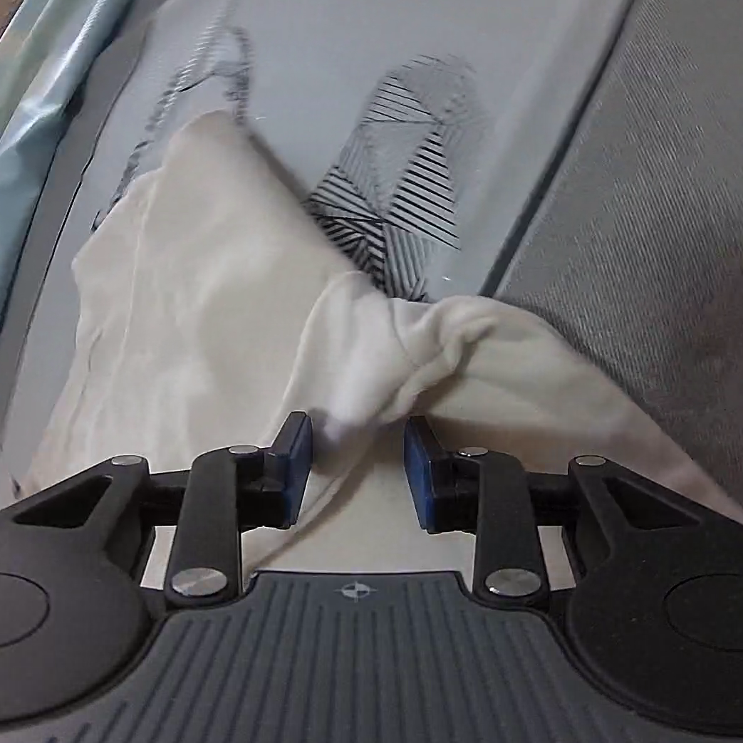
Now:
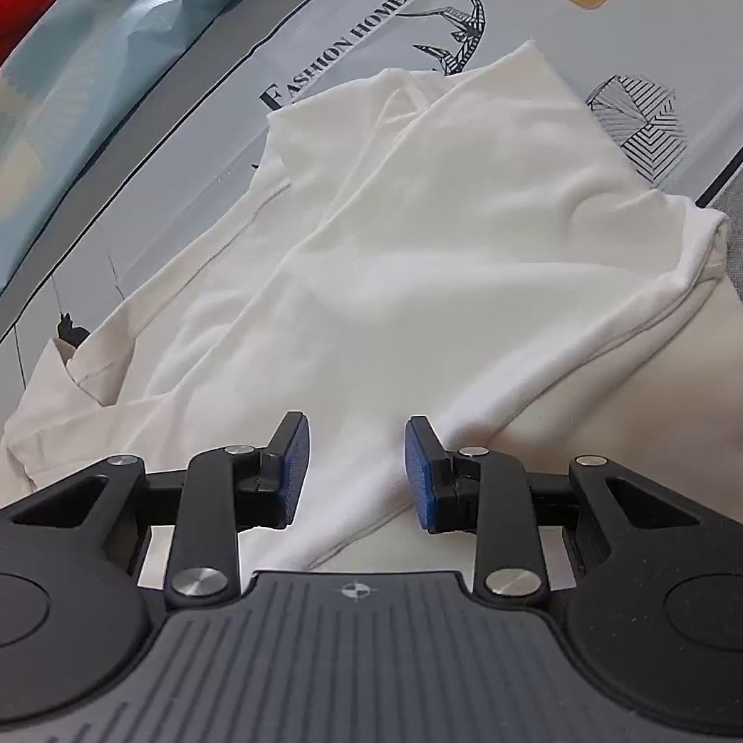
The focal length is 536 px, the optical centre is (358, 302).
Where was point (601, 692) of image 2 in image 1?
on the gripper
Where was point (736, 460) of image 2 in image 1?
hidden
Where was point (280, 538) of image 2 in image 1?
hidden
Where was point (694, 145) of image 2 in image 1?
[500, 129]
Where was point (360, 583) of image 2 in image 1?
on the gripper
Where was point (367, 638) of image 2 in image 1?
on the gripper
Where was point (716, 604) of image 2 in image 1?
on the gripper
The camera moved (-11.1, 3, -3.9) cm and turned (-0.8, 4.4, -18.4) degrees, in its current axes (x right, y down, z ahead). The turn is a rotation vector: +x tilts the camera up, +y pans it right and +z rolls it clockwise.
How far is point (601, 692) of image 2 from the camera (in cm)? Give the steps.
Match in image 1: it moves with the camera, so can't triangulate
Estimated depth: about 3.8 cm
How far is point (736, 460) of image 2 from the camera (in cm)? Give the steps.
Match in image 1: hidden, so can't triangulate
Estimated depth: about 16.8 cm
